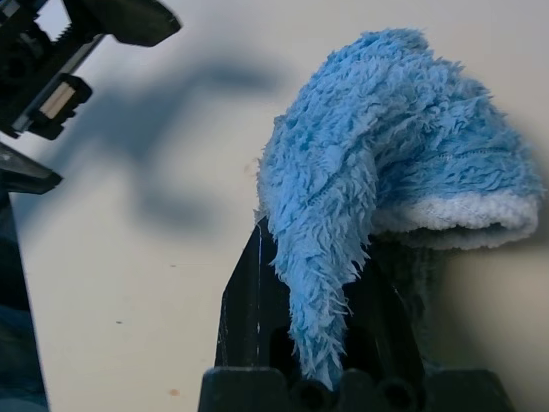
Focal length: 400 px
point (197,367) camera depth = 15.1 cm
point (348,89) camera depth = 9.5 cm
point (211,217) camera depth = 18.2 cm
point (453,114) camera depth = 9.6 cm
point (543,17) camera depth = 12.8 cm
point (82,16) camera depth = 20.5 cm
